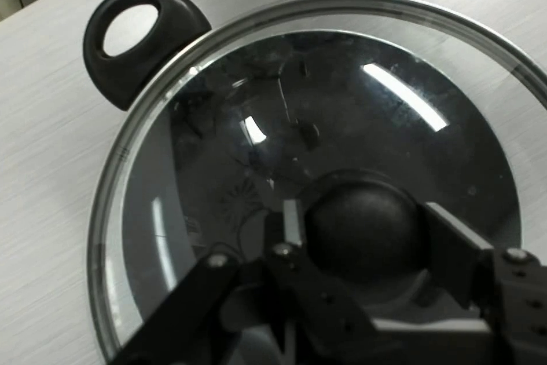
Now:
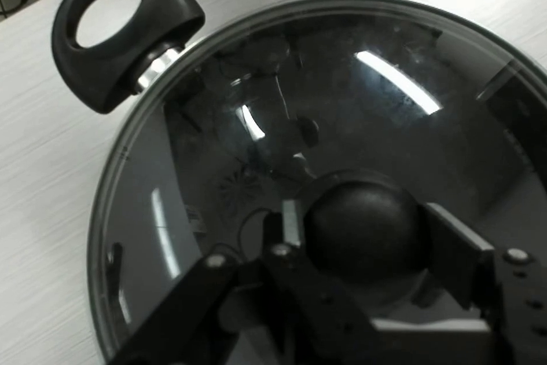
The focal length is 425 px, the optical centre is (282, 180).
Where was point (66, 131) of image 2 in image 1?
[87, 111]
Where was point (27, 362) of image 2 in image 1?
[61, 305]
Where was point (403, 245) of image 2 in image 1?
moved
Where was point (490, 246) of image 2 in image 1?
on the gripper
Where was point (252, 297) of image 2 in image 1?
on the gripper
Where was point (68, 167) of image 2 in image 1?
[90, 143]
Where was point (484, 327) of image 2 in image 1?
on the gripper
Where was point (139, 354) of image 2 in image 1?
on the gripper
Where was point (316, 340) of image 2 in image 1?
on the gripper
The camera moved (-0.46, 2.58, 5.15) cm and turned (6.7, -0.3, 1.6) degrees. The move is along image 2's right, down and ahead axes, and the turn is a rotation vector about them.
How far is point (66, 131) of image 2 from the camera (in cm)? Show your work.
Match in image 1: (87, 111)
Lens distortion: small
Without the rotation = (87, 111) rotated by (-6.7, 0.3, -1.6) degrees = (91, 167)
Shift in y = 167 - 131 = 36 px
Pixels from centre = 167 - 180 = -13 px
Depth = (focal length * move down - pixels from centre * move ahead) / shift = (425 * 2.58 - (-13) * 5.15) / 36 = (1096.5 - (-66.95)) / 36 = 1163.45 / 36 = 32.3 cm
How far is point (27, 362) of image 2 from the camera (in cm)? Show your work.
Match in image 1: (61, 305)
Lens distortion: small
Without the rotation = (61, 305) rotated by (-6.7, 0.3, -1.6) degrees = (59, 367)
Shift in x = 59 - 27 = 32 px
Pixels from centre = 59 - 282 = -223 px
Depth = (focal length * move right - pixels from centre * move ahead) / shift = (425 * (-0.46) - (-223) * 5.15) / 32 = (-195.5 - (-1148.45)) / 32 = 952.95 / 32 = 29.8 cm
